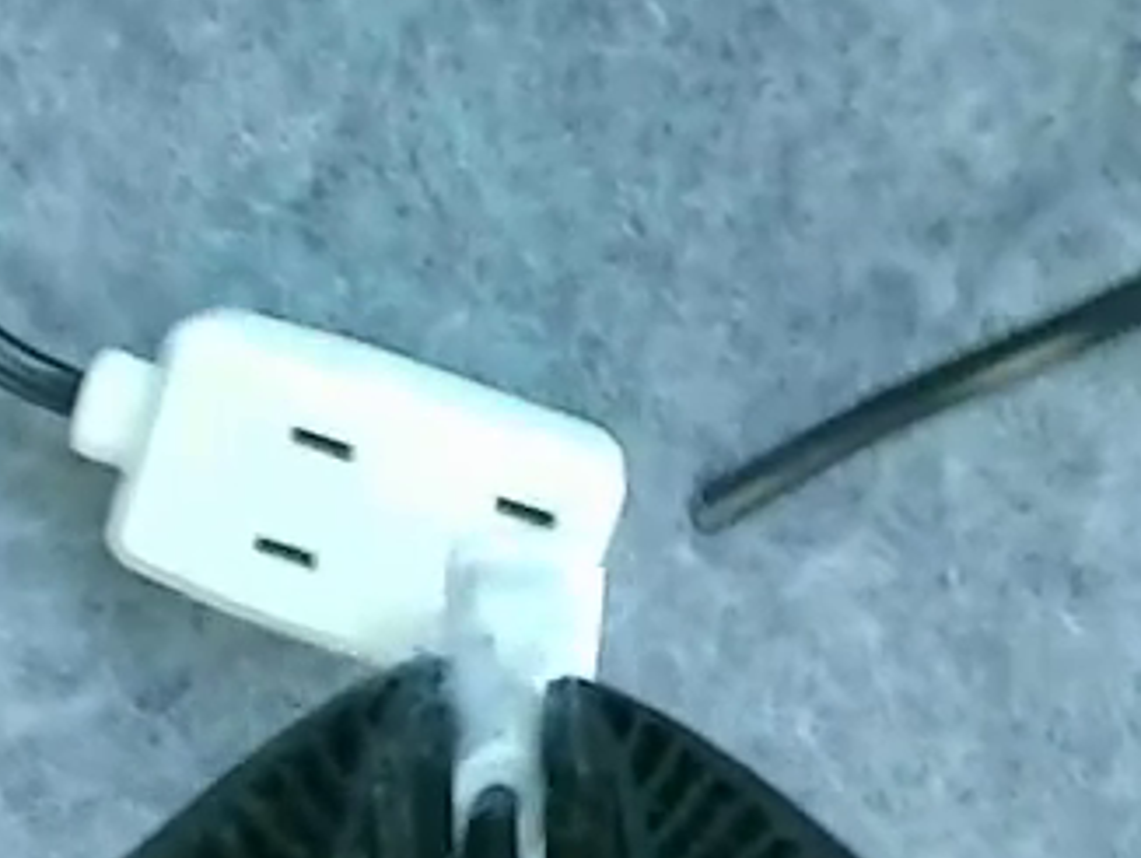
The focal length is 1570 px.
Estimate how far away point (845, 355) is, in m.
0.169
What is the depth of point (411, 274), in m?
0.166
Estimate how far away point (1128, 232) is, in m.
0.167
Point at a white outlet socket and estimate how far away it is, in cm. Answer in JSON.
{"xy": [337, 488], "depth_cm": 14.7}
